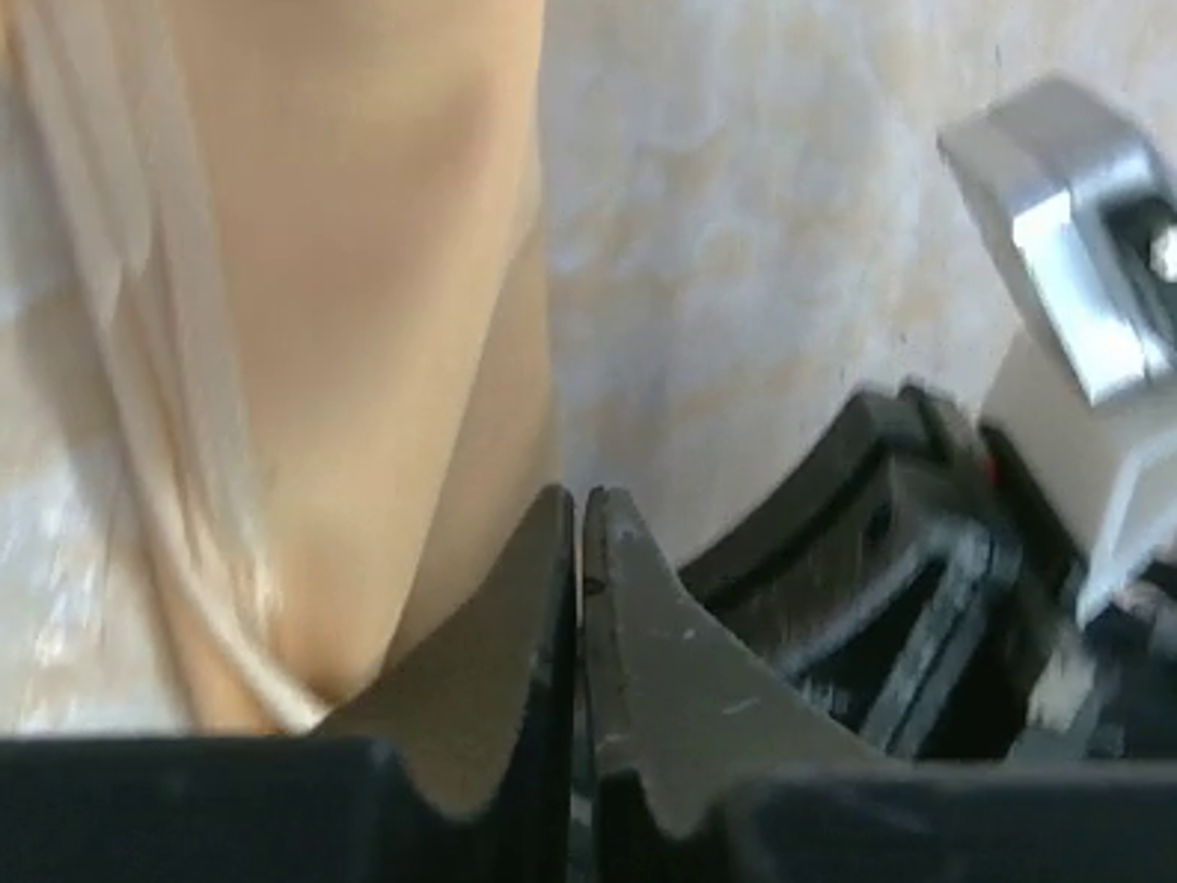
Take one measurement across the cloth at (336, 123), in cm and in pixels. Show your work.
Actual span ≈ 6.9 cm
Edge pixels: (56, 192), (533, 76)
Apparent span = √((533 − 56)² + (192 − 76)²) = 491 px
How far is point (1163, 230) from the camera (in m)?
0.17
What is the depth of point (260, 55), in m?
0.17
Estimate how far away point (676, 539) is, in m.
0.30
